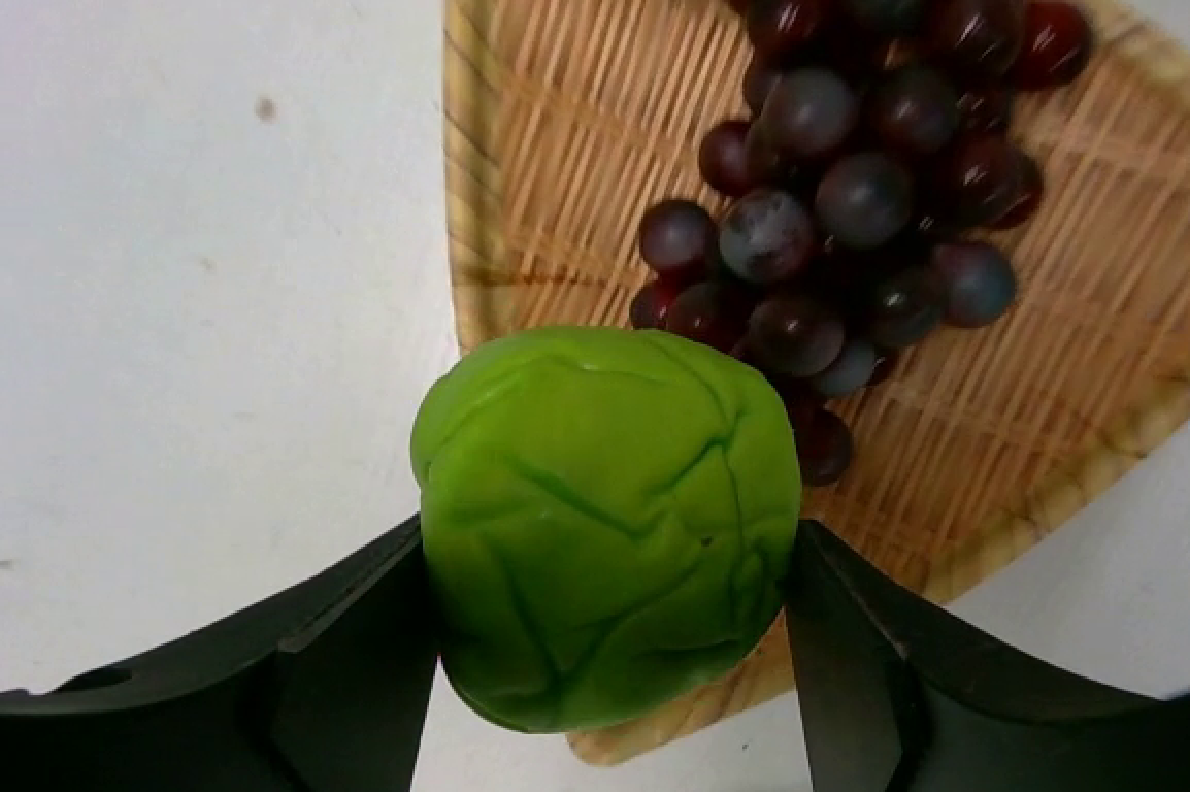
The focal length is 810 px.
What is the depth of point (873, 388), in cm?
23.3
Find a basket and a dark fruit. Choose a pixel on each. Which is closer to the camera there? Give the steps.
Basket: pixel (1166, 256), depth ~ 20.1 cm
Dark fruit: pixel (863, 199), depth ~ 16.5 cm
Compare the depths: 16.5 < 20.1
Closer: dark fruit
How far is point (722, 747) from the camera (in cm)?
27.4
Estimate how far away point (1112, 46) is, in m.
0.192
